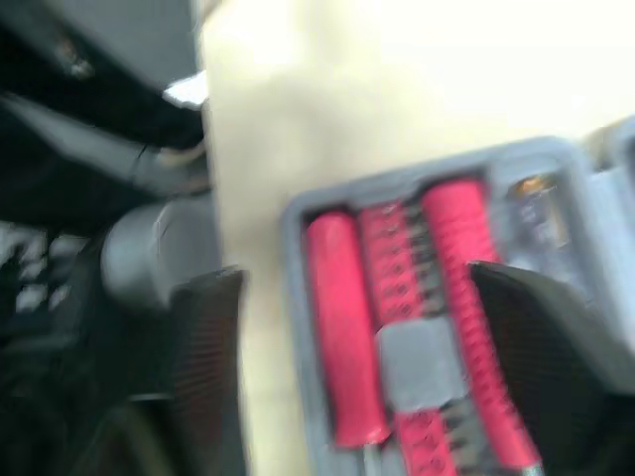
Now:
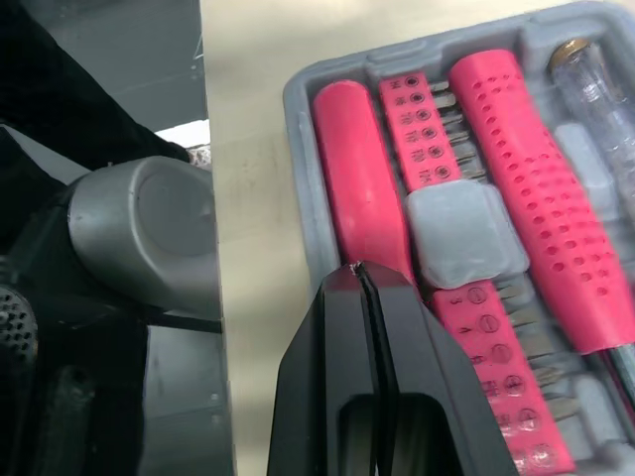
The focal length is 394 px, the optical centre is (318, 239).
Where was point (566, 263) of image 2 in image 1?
[494, 399]
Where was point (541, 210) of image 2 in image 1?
[480, 351]
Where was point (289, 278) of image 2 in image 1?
[286, 381]
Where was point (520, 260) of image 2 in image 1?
[460, 391]
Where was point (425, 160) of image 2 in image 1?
[393, 296]
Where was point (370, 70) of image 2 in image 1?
[353, 201]
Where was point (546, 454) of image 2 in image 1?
out of view
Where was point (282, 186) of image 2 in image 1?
[279, 297]
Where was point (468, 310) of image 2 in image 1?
[416, 433]
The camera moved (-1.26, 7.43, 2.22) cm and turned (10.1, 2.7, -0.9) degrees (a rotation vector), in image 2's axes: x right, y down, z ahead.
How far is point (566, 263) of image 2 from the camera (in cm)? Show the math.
Match in image 1: (494, 399)
Lens distortion: small
Corrected for the turn = (494, 399) rotated by (-10.1, -2.7, 0.9) degrees = (484, 486)
Disparity in y = 486 - 263 = 223 px
Pixels from centre = 486 - 239 = 247 px
Depth = (focal length * move down - pixels from centre * move ahead) / disparity = (394 * 7.43 - 247 * 2.22) / 223 = (2927.42 - 548.34) / 223 = 2379.08 / 223 = 10.7 cm
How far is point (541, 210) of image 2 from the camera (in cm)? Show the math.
Match in image 1: (480, 351)
Lens distortion: small
Corrected for the turn = (480, 351) rotated by (-10.1, -2.7, 0.9) degrees = (467, 431)
Disparity in y = 431 - 210 = 221 px
Pixels from centre = 431 - 239 = 192 px
Depth = (focal length * move down - pixels from centre * move ahead) / disparity = (394 * 7.43 - 192 * 2.22) / 221 = (2927.42 - 426.24) / 221 = 2501.18 / 221 = 11.3 cm
